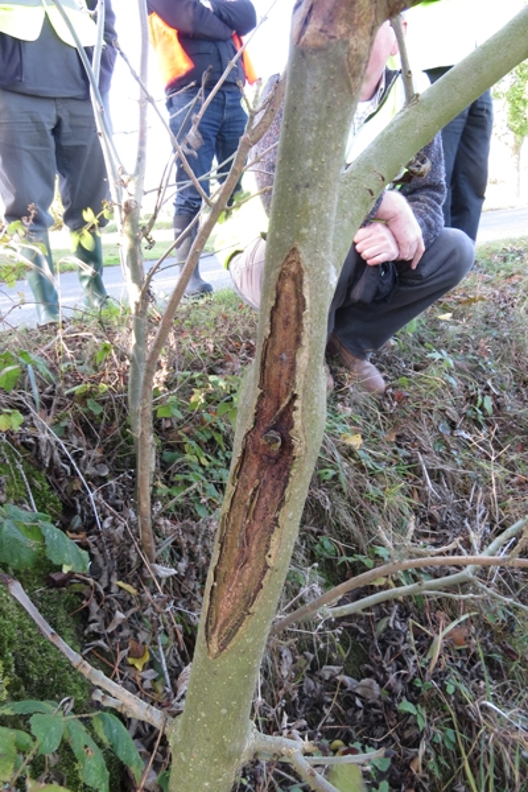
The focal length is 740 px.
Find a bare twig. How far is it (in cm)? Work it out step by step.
Pixel: (169, 322)
Edge pixels: (149, 560), (280, 81)
Apparent size = sqrt((280 - 149)**2 + (560 - 81)**2) = 497 px
Physical size ~ 84.6 cm
Distance from the camera = focal length * physical size / apparent size = 740 * 84.6 / 497 = 126.0 cm
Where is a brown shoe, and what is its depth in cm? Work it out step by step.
Pixel: (358, 367)
Edge pixels: (329, 341), (384, 391)
Apparent size = sqrt((384 - 329)**2 + (391 - 341)**2) = 74 px
Physical size ~ 22.0 cm
Distance from the camera = focal length * physical size / apparent size = 740 * 22.0 / 74 = 220.0 cm
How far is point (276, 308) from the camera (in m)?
0.984
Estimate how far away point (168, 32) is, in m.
2.466
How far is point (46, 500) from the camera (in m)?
1.459
